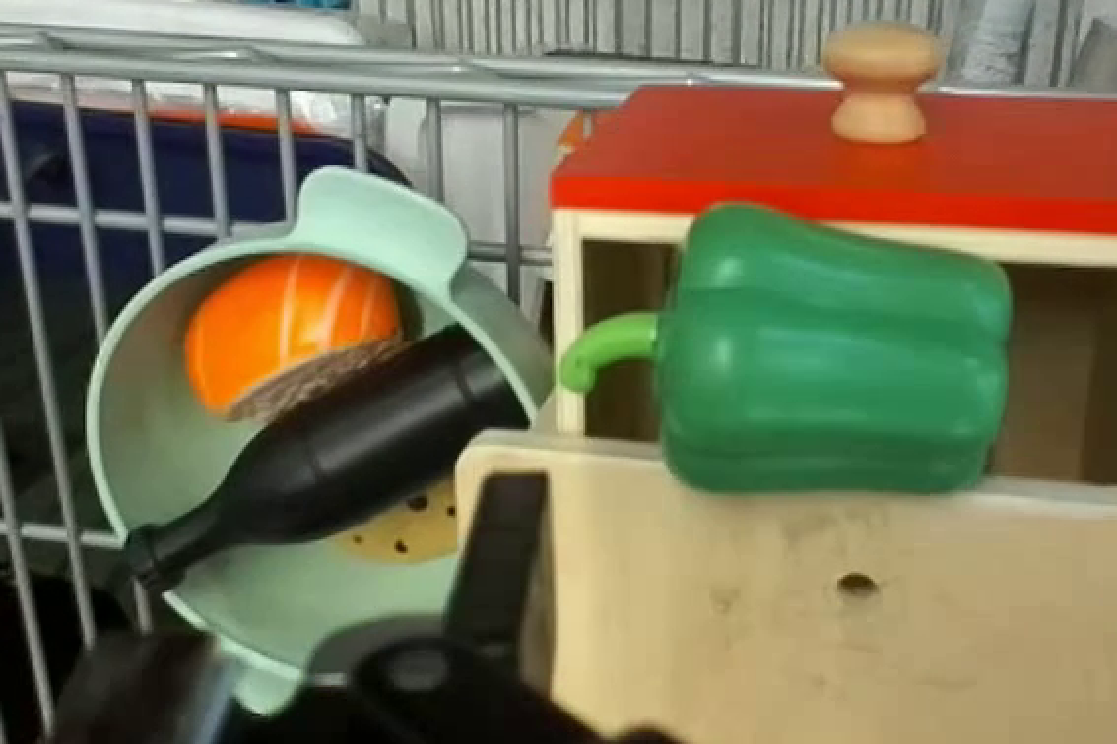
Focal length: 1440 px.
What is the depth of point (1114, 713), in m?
0.259
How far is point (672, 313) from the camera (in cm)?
22.9
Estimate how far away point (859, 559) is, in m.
0.256
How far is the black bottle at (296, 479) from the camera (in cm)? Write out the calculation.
Actual size ≈ 10.3 cm
Edge pixels: (129, 568), (498, 374)
Apparent size = √((498 − 129)² + (568 − 374)²) = 417 px
Distance from the camera = focal length × actual size / apparent size = 1440 × 10.3 / 417 = 35.6 cm
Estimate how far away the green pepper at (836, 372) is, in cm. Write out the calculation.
Actual size ≈ 6.6 cm
Edge pixels: (608, 318), (1001, 412)
Apparent size = √((1001 − 608)² + (412 − 318)²) = 404 px
Distance from the camera = focal length × actual size / apparent size = 1440 × 6.6 / 404 = 23.5 cm
